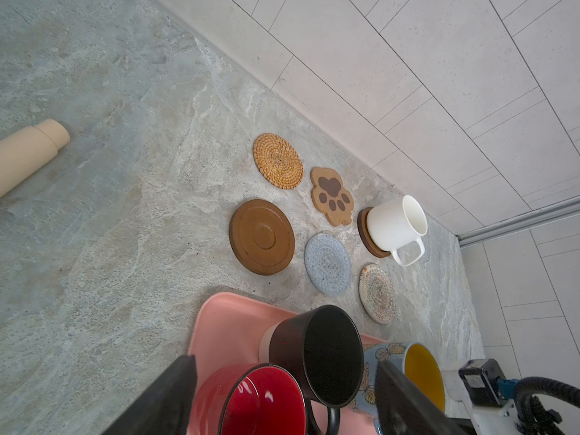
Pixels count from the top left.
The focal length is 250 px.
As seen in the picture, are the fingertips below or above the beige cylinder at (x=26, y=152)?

below

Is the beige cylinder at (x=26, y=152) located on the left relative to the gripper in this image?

yes

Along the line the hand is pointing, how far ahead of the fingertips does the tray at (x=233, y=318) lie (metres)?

0.176 m

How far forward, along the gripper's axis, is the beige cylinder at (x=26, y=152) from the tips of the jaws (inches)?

7.2 in

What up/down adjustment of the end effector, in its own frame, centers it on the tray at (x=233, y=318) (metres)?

0.158 m down

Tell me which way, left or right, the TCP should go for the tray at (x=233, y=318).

left

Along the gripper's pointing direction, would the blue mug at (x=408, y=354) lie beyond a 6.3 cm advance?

yes

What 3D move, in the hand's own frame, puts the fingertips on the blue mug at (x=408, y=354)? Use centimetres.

14.1 cm right, then 16.8 cm down, then 13.2 cm forward

